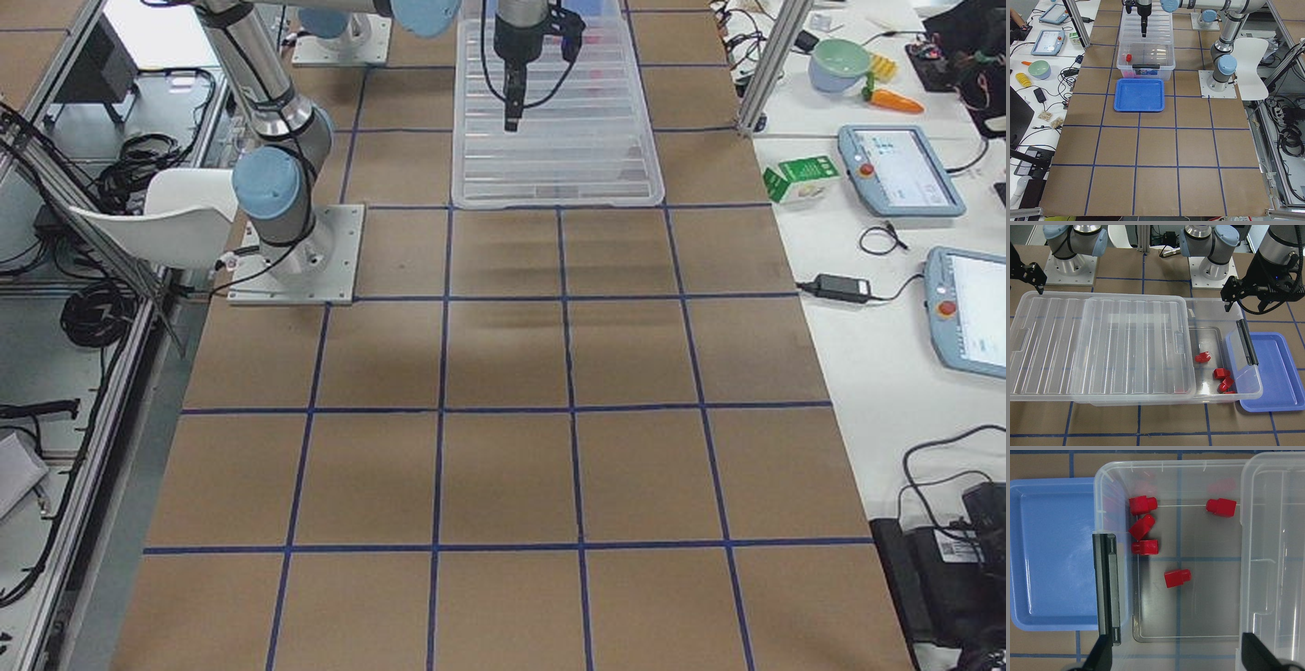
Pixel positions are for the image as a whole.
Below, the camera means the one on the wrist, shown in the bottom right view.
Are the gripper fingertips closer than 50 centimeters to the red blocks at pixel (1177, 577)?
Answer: Yes.
